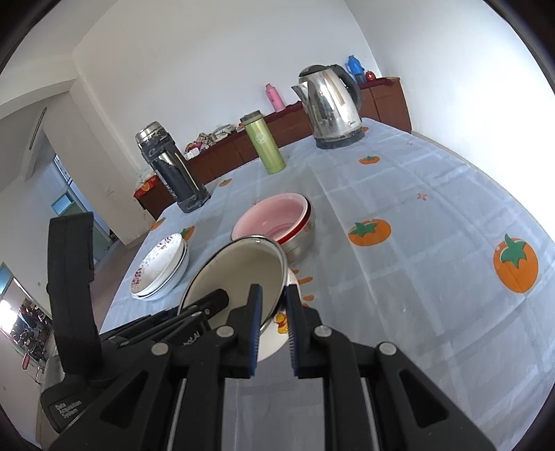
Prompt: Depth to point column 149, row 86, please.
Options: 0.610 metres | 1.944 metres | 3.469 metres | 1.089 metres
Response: 1.944 metres

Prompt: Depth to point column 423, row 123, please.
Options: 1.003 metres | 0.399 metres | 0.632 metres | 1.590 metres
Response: 1.590 metres

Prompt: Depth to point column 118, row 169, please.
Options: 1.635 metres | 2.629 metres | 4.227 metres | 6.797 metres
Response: 2.629 metres

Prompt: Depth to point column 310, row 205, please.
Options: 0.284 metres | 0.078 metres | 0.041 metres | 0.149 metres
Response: 0.284 metres

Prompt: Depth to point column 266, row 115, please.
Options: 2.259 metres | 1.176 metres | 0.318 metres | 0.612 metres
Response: 2.259 metres

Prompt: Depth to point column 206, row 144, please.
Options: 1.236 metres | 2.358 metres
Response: 2.358 metres

